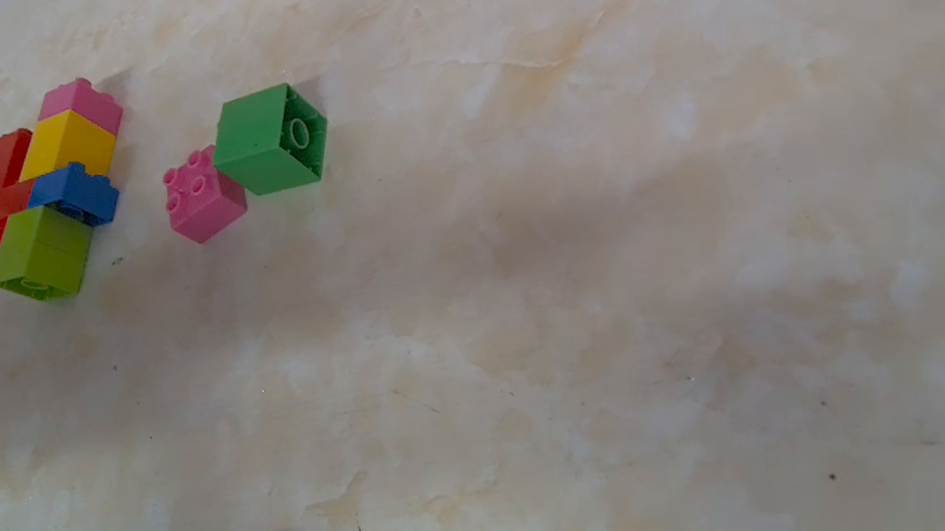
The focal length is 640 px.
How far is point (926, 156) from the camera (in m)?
0.19
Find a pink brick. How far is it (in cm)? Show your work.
Position in the image: (206, 192)
Opposite edges: (169, 219), (227, 177)
Span in the image = √((227 - 169)² + (219 - 177)²) = 72 px
True span ≈ 3.4 cm
Depth = focal length · true span / span in the image = 640 · 3.4 / 72 = 30.2 cm
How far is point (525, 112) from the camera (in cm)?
26.0
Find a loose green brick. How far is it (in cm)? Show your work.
Position in the image: (269, 140)
Opposite edges: (214, 154), (327, 125)
Span in the image = √((327 - 214)² + (154 - 125)²) = 117 px
True span ≈ 5.4 cm
Depth = focal length · true span / span in the image = 640 · 5.4 / 117 = 29.5 cm
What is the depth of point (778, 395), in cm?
18.4
